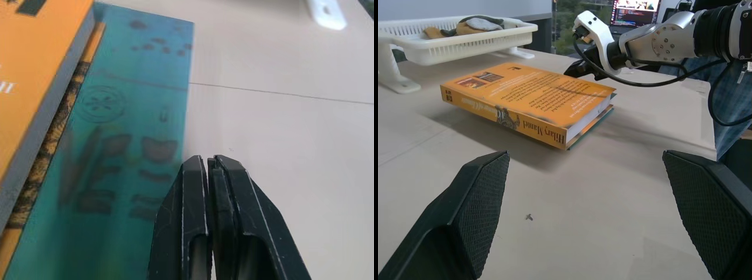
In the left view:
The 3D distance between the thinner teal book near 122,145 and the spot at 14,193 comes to five centimetres.
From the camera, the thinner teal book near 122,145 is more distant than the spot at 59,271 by three centimetres.
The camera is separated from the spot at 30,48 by eleven centimetres.
